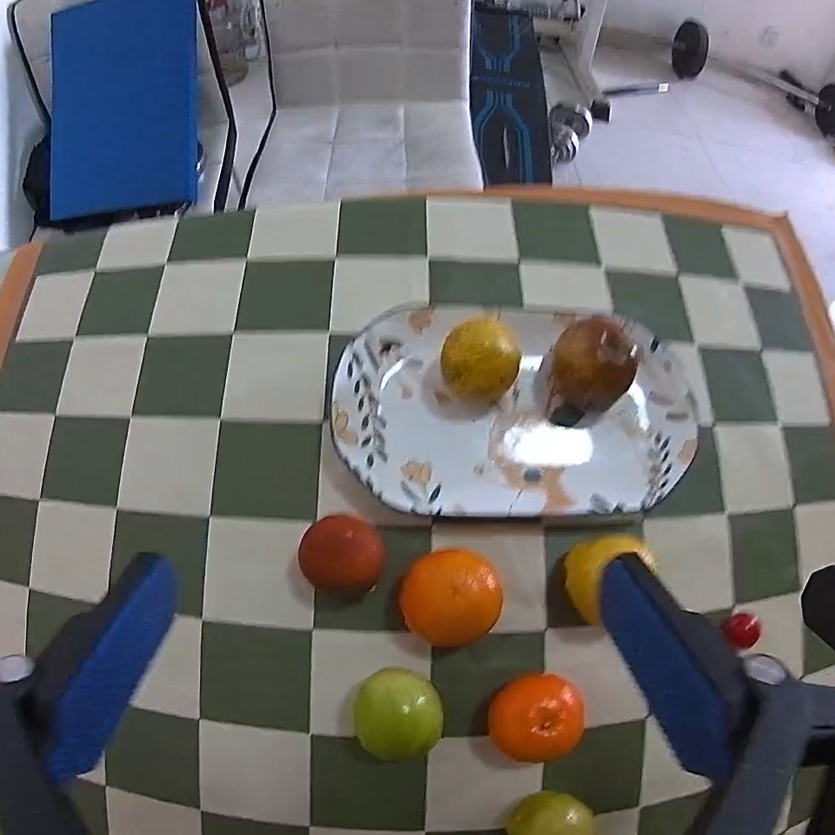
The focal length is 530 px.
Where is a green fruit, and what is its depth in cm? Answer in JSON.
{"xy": [397, 711], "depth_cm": 26.9}
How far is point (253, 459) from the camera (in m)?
0.38
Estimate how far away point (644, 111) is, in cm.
157.8
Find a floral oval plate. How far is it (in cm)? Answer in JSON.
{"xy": [431, 453], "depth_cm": 36.8}
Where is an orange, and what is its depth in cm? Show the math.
Pixel: (450, 591)
Edges: (401, 614), (500, 581)
Size in the image = √((500 - 401)² + (614 - 581)²) = 104 px
Physical size ≈ 6.2 cm
Depth = focal length × physical size / size in the image = 530 × 6.2 / 104 = 31.6 cm
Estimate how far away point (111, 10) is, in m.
0.66
